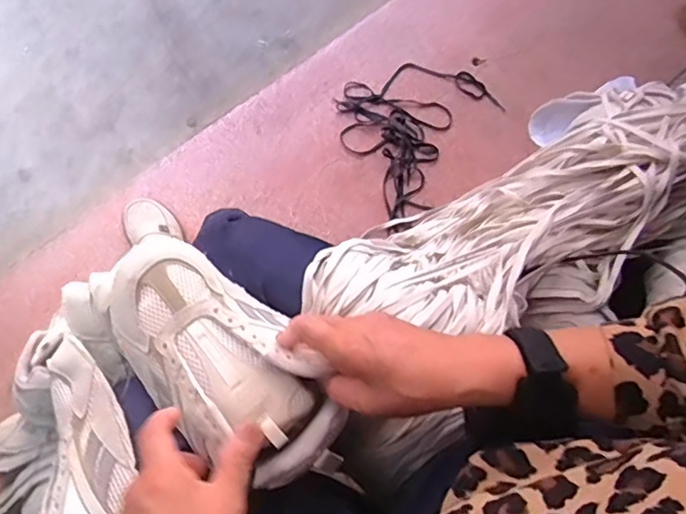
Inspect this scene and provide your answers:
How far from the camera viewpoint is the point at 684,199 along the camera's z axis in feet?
2.486

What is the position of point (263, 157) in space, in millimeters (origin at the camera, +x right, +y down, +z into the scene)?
(-148, -183, 970)

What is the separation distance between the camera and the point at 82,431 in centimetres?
42.2

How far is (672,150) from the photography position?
0.724 m

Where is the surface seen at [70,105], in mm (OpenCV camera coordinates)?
(-522, -290, 961)

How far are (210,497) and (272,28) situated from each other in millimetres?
953

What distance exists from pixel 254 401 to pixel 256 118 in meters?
0.696

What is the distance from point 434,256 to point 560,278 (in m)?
0.154

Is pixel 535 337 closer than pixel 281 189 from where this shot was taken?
Yes

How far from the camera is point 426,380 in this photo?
369 millimetres

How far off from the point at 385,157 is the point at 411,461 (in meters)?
0.632

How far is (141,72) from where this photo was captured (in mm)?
992

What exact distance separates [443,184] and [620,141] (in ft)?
1.081

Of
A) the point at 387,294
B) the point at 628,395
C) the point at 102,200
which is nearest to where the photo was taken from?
the point at 628,395

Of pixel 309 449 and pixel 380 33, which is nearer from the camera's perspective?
pixel 309 449

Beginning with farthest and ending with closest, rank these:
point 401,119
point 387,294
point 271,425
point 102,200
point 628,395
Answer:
1. point 401,119
2. point 102,200
3. point 387,294
4. point 271,425
5. point 628,395

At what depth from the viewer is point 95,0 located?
1.021m

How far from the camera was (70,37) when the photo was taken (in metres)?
0.998

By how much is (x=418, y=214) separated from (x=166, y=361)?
0.663m

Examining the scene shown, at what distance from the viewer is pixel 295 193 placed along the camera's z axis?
38.16 inches

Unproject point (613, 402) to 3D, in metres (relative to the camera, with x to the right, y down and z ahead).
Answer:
(0.162, 0.087, 0.360)

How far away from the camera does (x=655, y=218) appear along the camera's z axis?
76.5 centimetres

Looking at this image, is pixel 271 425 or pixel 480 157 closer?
pixel 271 425
